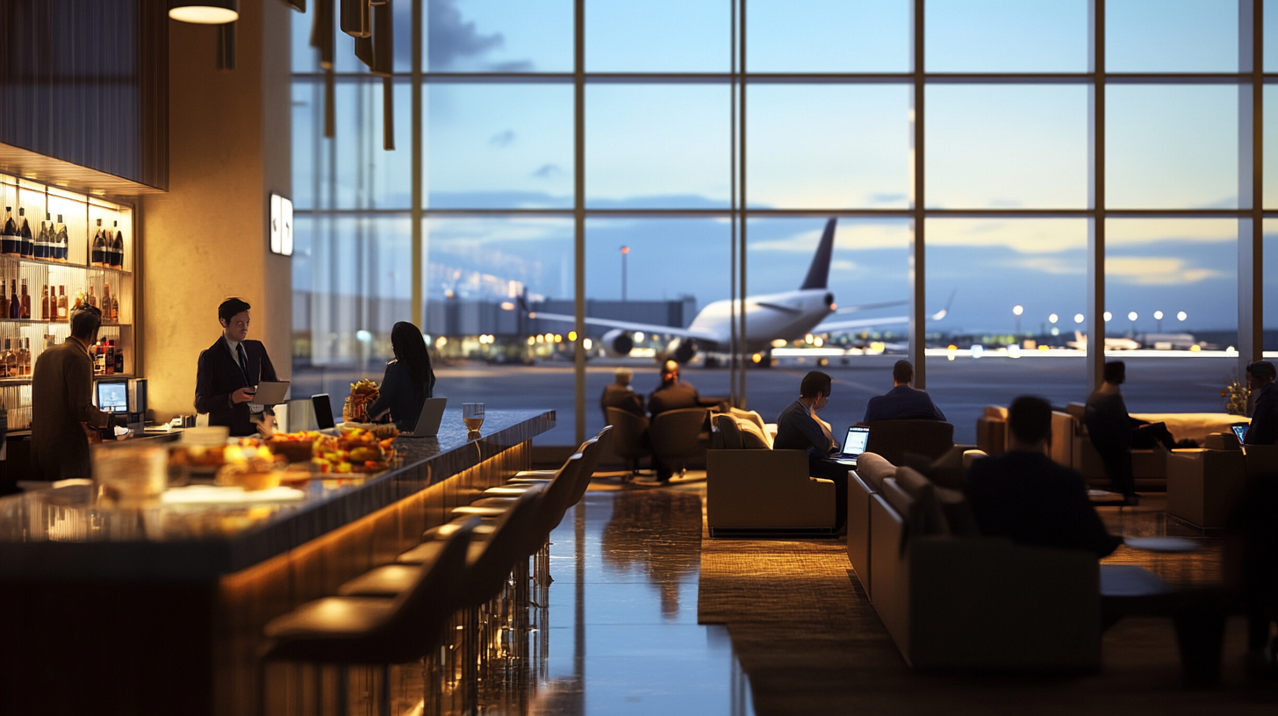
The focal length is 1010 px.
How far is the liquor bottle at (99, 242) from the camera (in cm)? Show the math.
Edge pixels: (99, 219), (99, 265)
Real span ≈ 30.8 cm
Span in pixels = 265 − 219 = 46 px
Distance from the camera = focal length × real span ÷ span in pixels = 1010 × 30.8 ÷ 46 = 676.3 cm
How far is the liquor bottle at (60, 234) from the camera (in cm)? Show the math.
Edge pixels: (58, 214), (60, 260)
Real span ≈ 28.1 cm
Span in pixels = √((60 − 58)² + (260 − 214)²) = 46 px
Distance from the camera = focal length × real span ÷ span in pixels = 1010 × 28.1 ÷ 46 = 617.0 cm
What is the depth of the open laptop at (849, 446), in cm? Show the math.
Edge pixels: (864, 426), (842, 464)
Real span ≈ 27.6 cm
Span in pixels = √((864 − 842)² + (464 − 426)²) = 44 px
Distance from the camera = focal length × real span ÷ span in pixels = 1010 × 27.6 ÷ 44 = 633.5 cm
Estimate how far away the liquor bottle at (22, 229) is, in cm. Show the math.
Edge pixels: (23, 207), (22, 256)
Real span ≈ 27.9 cm
Span in pixels = √((23 − 22)² + (256 − 207)²) = 49 px
Distance from the camera = focal length × real span ÷ span in pixels = 1010 × 27.9 ÷ 49 = 575.1 cm
